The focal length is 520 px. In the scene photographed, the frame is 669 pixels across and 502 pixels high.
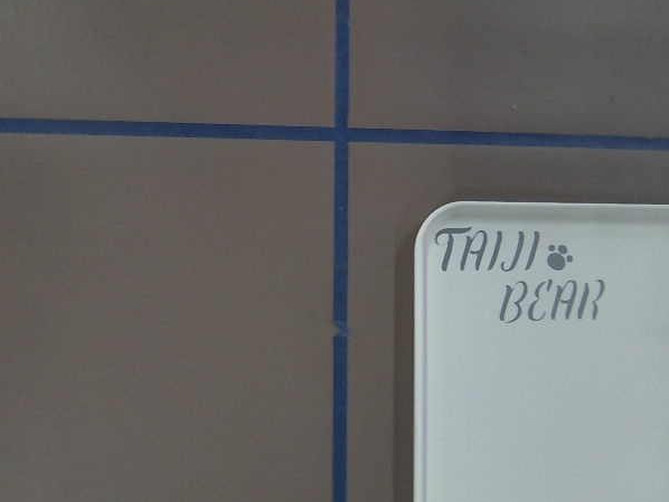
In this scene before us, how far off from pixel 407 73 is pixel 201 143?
0.505 ft

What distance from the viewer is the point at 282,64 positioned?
36.5 centimetres

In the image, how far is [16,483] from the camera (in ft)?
1.092

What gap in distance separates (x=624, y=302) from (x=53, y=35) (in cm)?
44.3

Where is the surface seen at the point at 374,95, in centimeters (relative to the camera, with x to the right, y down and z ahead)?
(2.8, -11.0, 37.1)

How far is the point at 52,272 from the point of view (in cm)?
34.2

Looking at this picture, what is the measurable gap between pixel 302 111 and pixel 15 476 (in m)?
0.306

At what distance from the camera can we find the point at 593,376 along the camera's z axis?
37.8 centimetres

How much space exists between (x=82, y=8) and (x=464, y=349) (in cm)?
35.0

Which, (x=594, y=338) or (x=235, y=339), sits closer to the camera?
(x=235, y=339)

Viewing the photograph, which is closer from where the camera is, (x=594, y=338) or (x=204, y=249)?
(x=204, y=249)

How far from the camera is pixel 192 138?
1.168 feet

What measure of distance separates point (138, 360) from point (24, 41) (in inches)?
8.83

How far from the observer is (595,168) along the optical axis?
0.388 m

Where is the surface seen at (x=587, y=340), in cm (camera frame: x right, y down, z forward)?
(18.6, 6.6, 37.9)

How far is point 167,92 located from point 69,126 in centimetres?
6.7

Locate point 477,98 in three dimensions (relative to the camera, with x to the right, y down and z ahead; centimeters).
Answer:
(10.4, -11.1, 38.0)

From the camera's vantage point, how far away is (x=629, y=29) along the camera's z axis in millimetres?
396

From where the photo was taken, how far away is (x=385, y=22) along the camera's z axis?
14.74 inches

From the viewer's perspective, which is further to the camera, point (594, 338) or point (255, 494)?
point (594, 338)

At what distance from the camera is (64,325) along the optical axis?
0.341 meters
